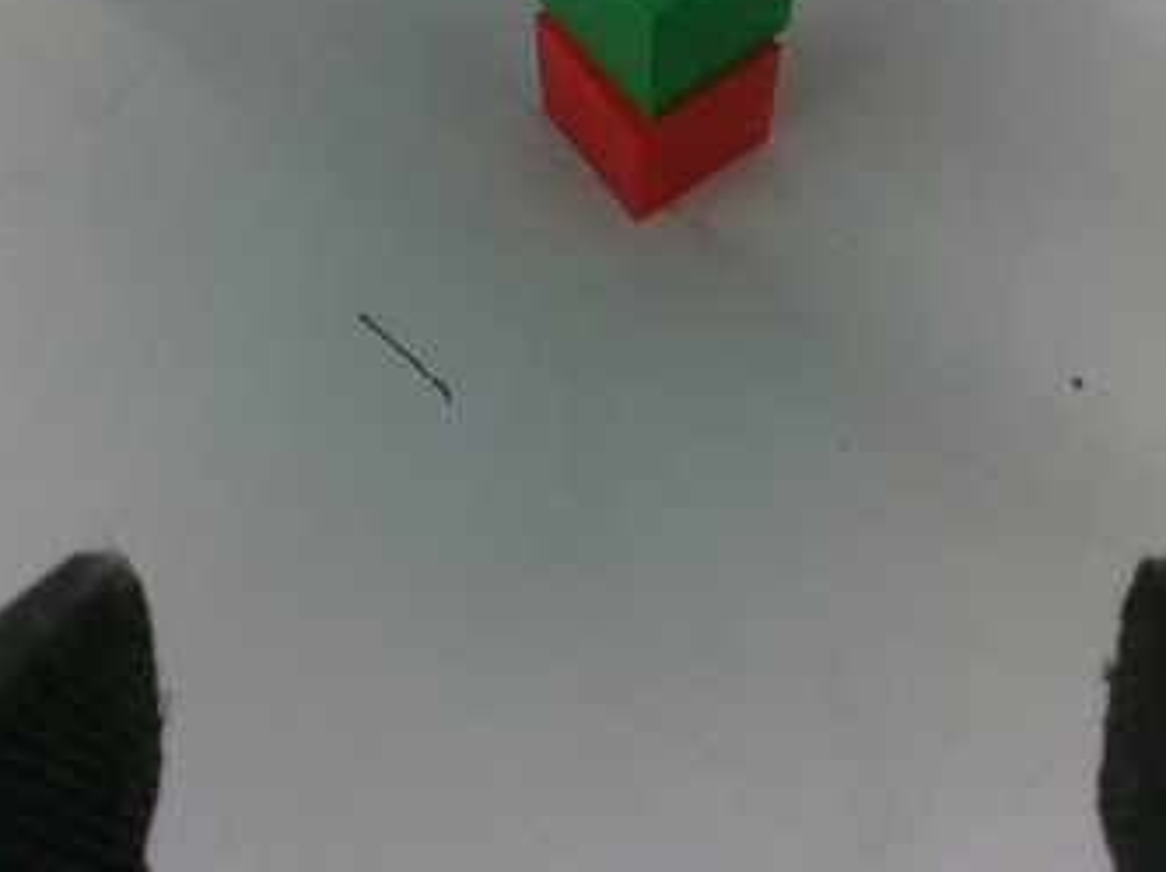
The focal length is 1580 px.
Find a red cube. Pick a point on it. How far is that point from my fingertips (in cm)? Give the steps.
Where the fingertips would meet: at (624, 676), depth ≈ 11.9 cm
Red cube: at (656, 155), depth ≈ 43.7 cm
Ahead = object depth − fingertip depth = 43.7 − 11.9 = 31.8 cm
Right of the fingertips ≈ 2.9 cm
Down from the fingertips ≈ -5.8 cm
Total distance = √(ahead² + right² + down²) = √(31.8² + 2.9² + (-5.8)²) = 32.5 cm
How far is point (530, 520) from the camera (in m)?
0.426
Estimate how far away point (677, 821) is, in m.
0.390
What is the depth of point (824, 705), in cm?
40.1
